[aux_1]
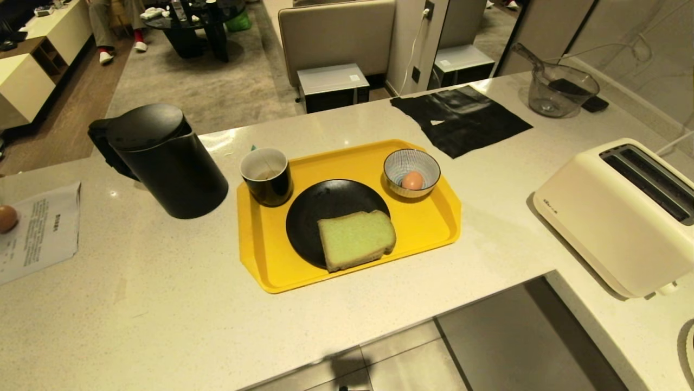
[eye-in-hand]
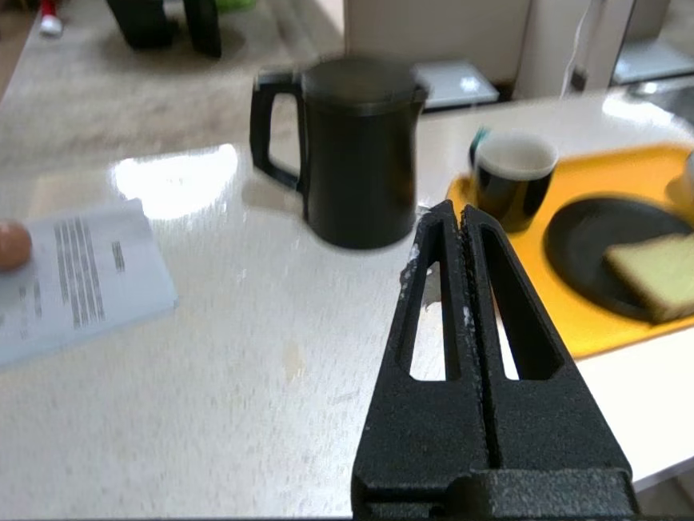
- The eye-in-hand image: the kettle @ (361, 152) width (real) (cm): 18.2
